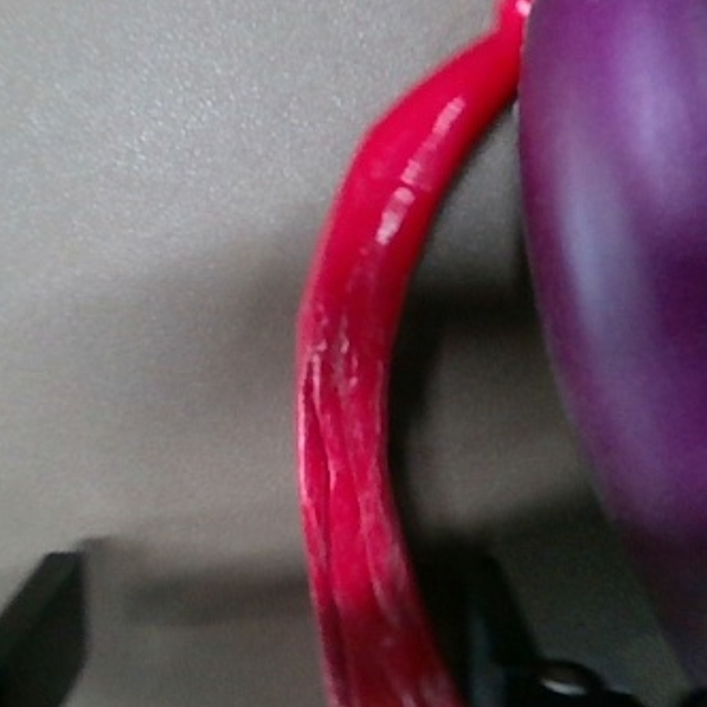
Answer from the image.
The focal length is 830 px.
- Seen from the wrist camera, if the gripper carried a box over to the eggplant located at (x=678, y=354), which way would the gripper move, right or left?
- Right
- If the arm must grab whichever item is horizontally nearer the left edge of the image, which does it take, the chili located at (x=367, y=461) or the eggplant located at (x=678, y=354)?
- The chili
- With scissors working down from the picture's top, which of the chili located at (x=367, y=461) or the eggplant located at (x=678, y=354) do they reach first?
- The eggplant
